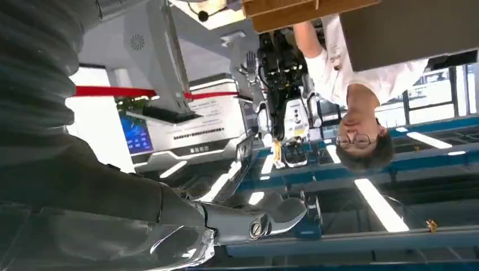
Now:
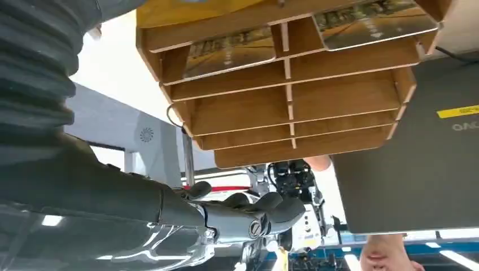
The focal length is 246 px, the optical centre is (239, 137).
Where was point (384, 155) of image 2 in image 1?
[382, 11]
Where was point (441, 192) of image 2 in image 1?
[420, 33]
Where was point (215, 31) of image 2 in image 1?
out of view
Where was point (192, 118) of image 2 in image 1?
out of view
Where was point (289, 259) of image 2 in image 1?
[282, 148]
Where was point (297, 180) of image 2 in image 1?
[287, 78]
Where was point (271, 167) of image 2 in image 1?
[261, 68]
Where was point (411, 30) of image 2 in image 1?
out of view
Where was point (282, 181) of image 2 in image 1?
[272, 79]
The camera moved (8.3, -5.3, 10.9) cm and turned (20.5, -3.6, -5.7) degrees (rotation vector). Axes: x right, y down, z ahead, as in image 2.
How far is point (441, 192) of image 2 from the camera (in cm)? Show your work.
Match in image 1: (420, 33)
Lens distortion: small
With the camera's turn undone = (420, 33) rotated by (-20.5, 3.6, 5.7) degrees = (436, 142)
Disparity in y = 142 − 192 = -50 px
Pixels from centre = 142 − 137 = 5 px
Depth = (focal length × move down − pixels from centre × move ahead) ÷ disparity = (246 × (-5.3) − 5 × 10.9) ÷ (-50) = (-1303.8 − 54.5) ÷ (-50) = -1358.3 ÷ (-50) = 27.2 cm
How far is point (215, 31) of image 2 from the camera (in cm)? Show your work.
Match in image 1: out of view, so can't triangulate
Depth ≈ 16.1 cm
